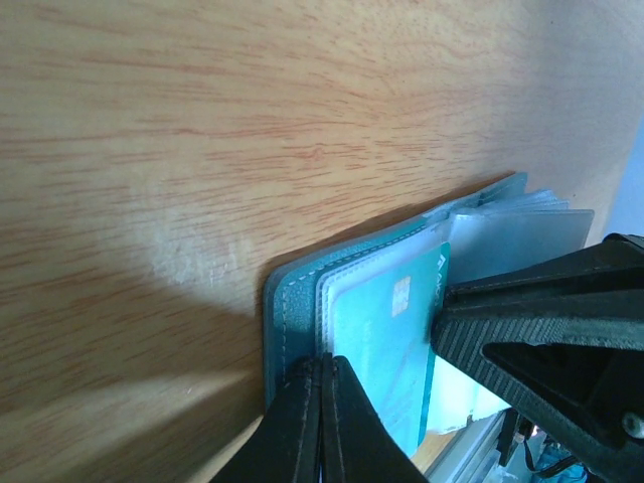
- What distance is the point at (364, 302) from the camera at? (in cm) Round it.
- about 10 centimetres
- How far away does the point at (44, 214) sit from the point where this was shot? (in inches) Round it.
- about 2 inches
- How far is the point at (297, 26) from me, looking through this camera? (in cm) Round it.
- about 7 centimetres
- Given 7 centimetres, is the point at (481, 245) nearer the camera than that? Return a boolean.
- false
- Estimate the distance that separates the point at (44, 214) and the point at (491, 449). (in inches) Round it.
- about 15 inches
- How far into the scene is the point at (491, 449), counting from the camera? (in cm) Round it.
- about 33 centimetres
